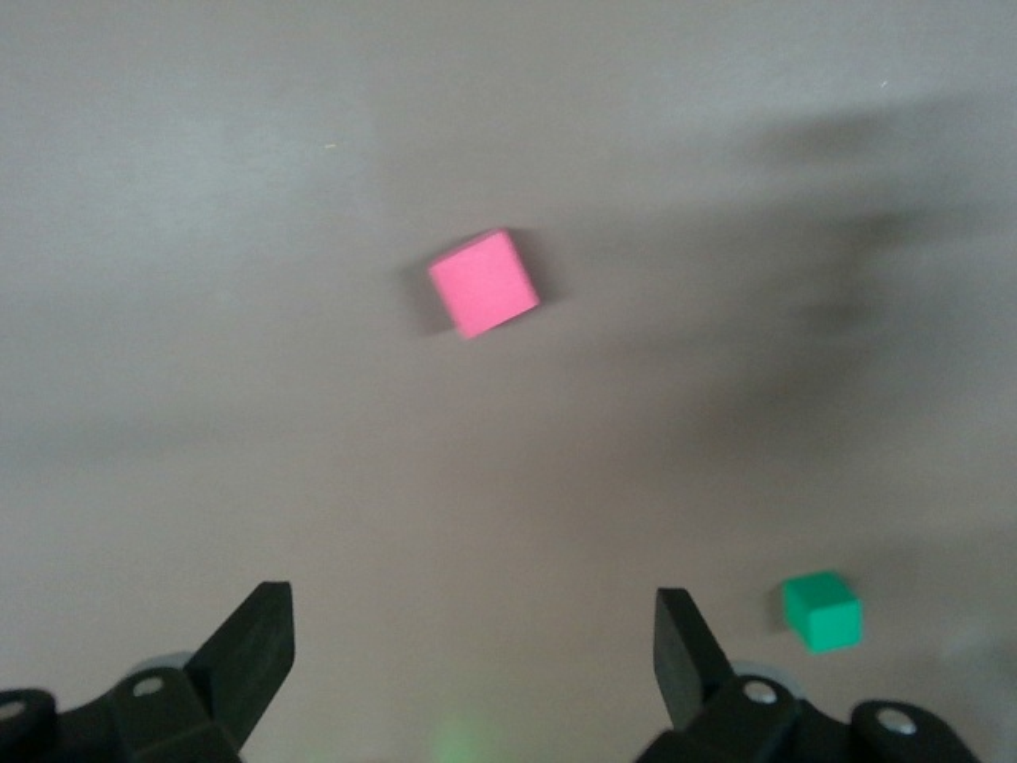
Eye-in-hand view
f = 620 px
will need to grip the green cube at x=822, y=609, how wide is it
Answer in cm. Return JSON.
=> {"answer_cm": 7.2}
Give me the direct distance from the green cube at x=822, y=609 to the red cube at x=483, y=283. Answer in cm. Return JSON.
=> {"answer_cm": 43.9}
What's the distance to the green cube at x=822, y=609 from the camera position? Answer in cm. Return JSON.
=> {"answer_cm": 57.2}
